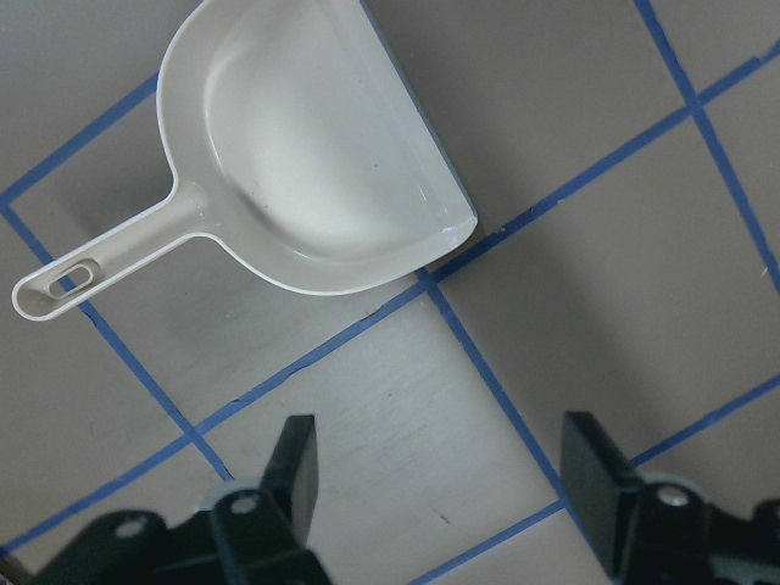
TCP to the dustpan located at (x=304, y=159), side/vertical/depth components in cm?
=> 8.9 centimetres to the left / 8.0 centimetres up / 28.4 centimetres forward
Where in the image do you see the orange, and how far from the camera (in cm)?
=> I don't see any orange in this image.
